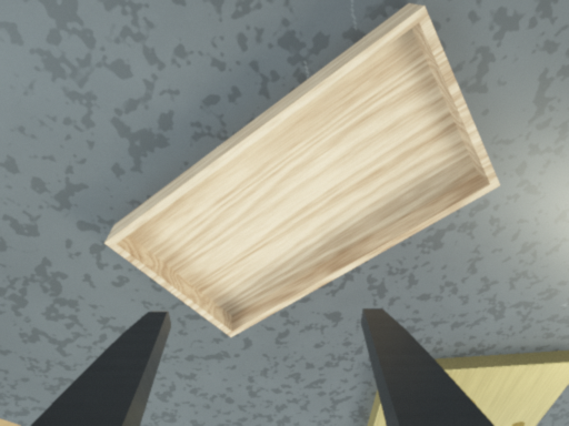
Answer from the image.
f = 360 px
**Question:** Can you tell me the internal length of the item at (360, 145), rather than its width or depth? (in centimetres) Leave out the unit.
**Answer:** 14

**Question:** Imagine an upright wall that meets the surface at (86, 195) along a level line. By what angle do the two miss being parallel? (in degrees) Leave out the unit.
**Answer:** 90

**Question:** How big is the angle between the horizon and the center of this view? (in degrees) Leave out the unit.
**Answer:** 57

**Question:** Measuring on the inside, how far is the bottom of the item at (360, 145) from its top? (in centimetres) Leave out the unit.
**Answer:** 1

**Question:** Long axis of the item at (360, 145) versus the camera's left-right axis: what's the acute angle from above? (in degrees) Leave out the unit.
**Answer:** 36

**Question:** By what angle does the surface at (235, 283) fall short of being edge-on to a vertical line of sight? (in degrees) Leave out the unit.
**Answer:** 90

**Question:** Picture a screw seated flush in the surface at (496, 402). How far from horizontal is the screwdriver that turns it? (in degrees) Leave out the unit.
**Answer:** 90

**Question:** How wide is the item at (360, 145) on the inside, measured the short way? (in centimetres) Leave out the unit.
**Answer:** 7

